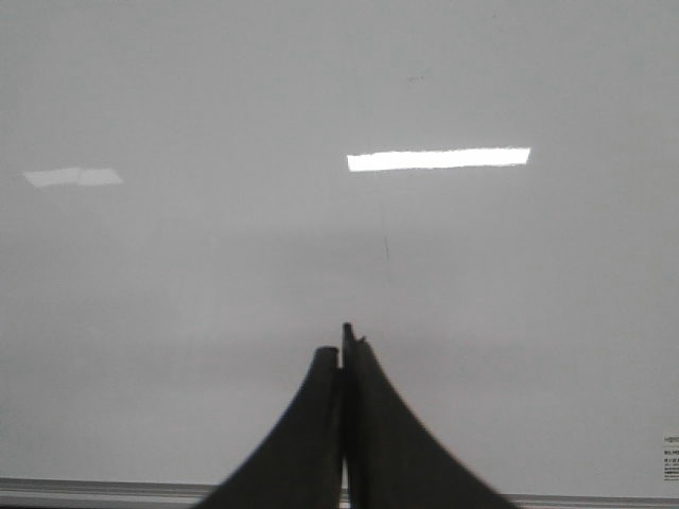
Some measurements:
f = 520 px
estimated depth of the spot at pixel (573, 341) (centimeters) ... 30
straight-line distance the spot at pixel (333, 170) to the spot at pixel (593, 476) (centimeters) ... 24
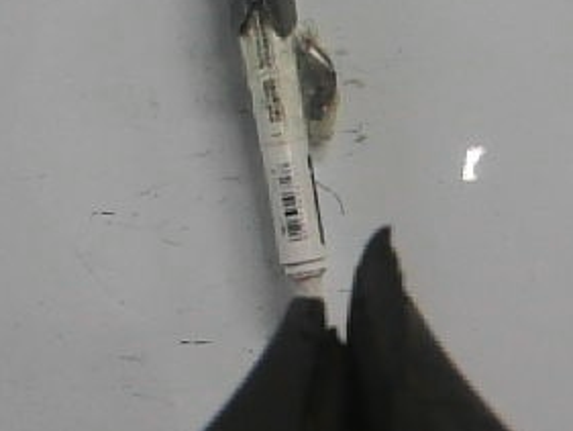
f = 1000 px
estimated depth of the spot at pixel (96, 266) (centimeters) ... 33
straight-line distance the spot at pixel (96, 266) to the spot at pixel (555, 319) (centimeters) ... 15
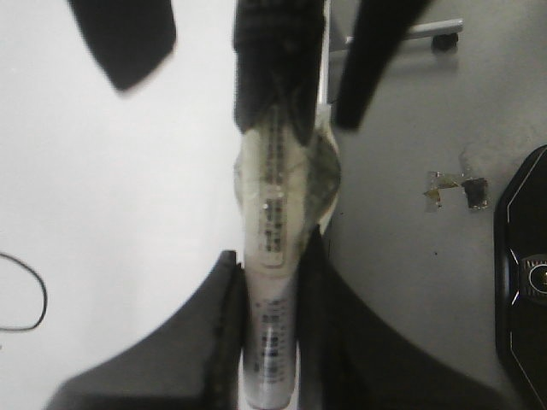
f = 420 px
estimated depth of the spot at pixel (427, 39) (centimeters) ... 113
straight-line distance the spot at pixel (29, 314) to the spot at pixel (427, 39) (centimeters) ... 114
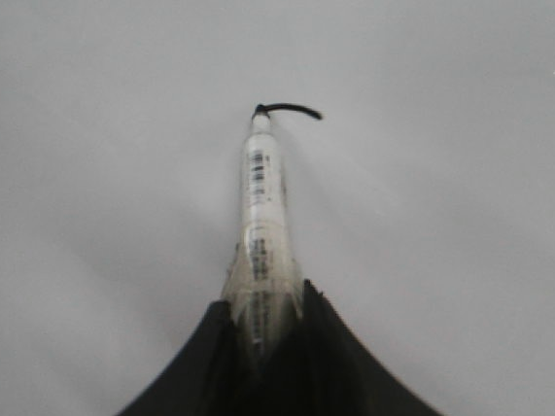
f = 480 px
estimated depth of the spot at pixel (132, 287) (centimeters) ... 20
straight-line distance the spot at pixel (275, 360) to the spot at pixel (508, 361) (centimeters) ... 10
